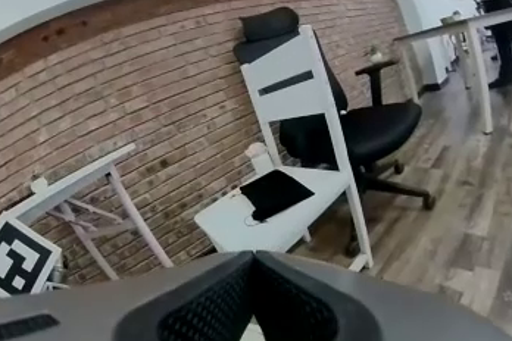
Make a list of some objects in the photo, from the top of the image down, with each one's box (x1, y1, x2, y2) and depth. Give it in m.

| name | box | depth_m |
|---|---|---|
| black office chair | [234, 7, 435, 256] | 0.756 |
| white folding chair | [196, 25, 372, 272] | 0.713 |
| white table | [194, 166, 366, 272] | 0.618 |

